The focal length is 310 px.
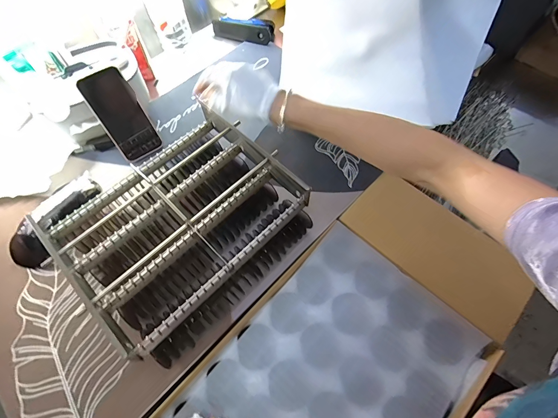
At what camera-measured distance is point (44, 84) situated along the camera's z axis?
0.585 m

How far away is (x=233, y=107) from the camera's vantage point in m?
0.416

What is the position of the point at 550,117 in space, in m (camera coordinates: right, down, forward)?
(0.889, -0.299, 1.005)

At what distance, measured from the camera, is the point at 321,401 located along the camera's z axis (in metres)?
0.443

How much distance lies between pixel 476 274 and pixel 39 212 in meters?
0.751

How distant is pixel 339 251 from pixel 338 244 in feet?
0.041

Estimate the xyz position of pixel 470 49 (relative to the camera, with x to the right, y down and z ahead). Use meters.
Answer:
(0.423, -0.353, 0.678)

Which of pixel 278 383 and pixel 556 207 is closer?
pixel 556 207

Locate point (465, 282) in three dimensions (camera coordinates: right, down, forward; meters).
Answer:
(0.326, 0.129, 0.536)

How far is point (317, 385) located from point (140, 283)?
0.296 meters

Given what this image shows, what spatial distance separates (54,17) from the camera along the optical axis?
1.835 ft

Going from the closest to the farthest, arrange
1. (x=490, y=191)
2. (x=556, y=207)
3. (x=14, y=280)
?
(x=556, y=207) → (x=490, y=191) → (x=14, y=280)

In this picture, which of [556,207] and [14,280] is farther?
[14,280]

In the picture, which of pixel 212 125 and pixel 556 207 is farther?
pixel 212 125

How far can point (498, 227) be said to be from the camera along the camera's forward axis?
0.294m

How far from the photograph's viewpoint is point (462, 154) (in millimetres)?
345

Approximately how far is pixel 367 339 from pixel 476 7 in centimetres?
73.9

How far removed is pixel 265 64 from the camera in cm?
74.5

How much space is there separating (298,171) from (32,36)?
1.790 feet

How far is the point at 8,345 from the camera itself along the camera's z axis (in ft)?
1.468

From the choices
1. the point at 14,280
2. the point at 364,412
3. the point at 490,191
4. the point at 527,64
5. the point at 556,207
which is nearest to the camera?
the point at 556,207

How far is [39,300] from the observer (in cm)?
48.0

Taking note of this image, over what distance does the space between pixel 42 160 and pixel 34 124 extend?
71mm
